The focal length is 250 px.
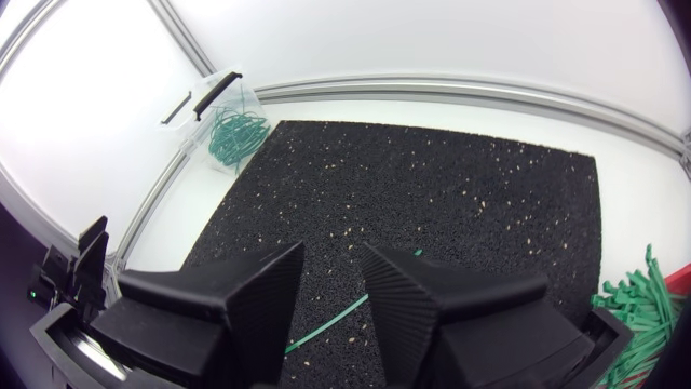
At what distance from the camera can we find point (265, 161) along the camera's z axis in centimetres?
46.3

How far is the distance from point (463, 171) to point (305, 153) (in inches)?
10.32

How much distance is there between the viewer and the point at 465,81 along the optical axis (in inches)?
13.55

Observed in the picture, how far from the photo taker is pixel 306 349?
22.5 centimetres

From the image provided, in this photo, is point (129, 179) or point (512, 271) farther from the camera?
point (129, 179)

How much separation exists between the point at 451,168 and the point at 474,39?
0.722ft

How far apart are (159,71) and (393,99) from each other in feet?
2.282

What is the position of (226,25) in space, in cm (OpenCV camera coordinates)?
(-28.9, -41.6, 50.7)

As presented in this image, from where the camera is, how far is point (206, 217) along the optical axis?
1.510 feet

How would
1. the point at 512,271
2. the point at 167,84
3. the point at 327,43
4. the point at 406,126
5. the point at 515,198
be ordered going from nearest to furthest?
the point at 512,271 → the point at 515,198 → the point at 406,126 → the point at 327,43 → the point at 167,84

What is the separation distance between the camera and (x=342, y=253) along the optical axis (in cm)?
28.4

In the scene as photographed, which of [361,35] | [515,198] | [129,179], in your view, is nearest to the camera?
[515,198]

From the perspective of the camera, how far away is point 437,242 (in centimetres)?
24.5

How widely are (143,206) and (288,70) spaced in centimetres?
59.5

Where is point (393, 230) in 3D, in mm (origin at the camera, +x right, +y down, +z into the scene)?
(67, 56, 276)

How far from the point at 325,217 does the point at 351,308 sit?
0.127 metres

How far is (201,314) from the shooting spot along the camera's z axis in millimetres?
37

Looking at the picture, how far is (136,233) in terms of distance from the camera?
0.565 meters

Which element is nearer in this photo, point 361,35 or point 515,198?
point 515,198

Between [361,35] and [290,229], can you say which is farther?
[361,35]

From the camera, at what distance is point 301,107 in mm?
565

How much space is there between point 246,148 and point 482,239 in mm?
458

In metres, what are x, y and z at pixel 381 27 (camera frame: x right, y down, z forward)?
(0.081, -0.272, 0.364)
